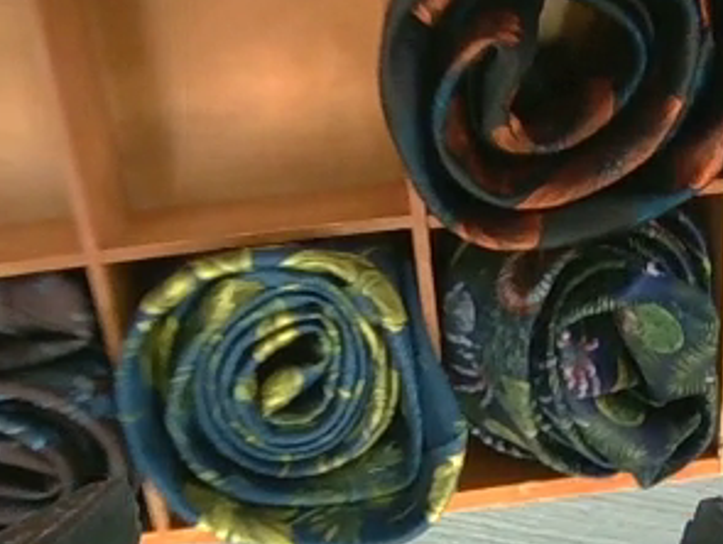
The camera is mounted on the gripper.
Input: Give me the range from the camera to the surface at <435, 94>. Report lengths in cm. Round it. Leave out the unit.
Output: 22
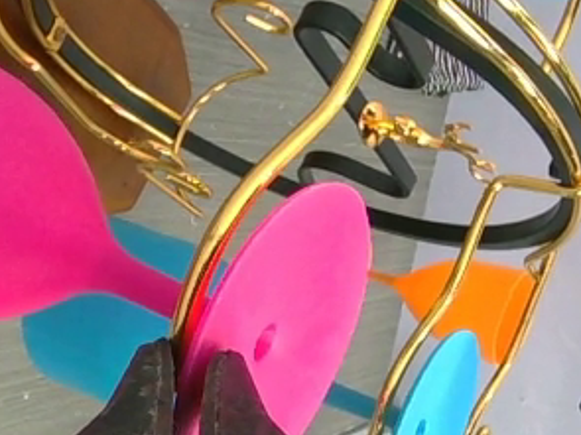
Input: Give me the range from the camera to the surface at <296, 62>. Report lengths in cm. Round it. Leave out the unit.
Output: 61
